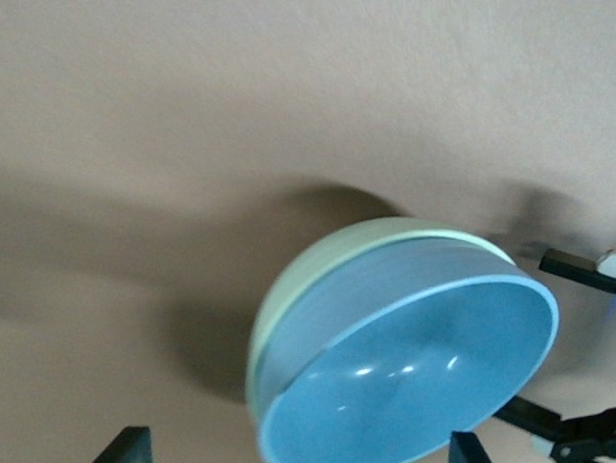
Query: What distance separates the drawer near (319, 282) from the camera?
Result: no drawer visible
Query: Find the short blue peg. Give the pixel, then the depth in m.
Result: no short blue peg in this image
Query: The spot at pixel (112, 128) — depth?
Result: 0.201 m
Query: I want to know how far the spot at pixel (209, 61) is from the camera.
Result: 0.200 m
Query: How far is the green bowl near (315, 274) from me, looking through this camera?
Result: 0.193 m
